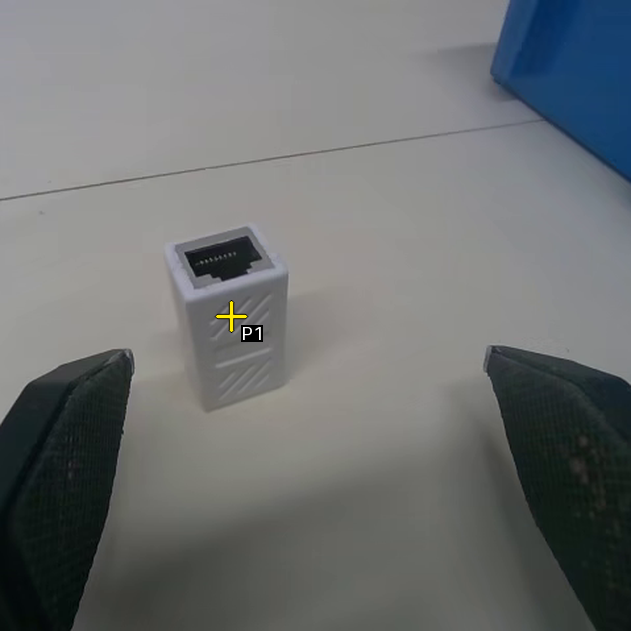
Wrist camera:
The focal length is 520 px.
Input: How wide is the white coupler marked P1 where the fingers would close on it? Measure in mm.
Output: Roughly 20 mm.
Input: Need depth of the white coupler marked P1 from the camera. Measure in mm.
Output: Depth: 99 mm.
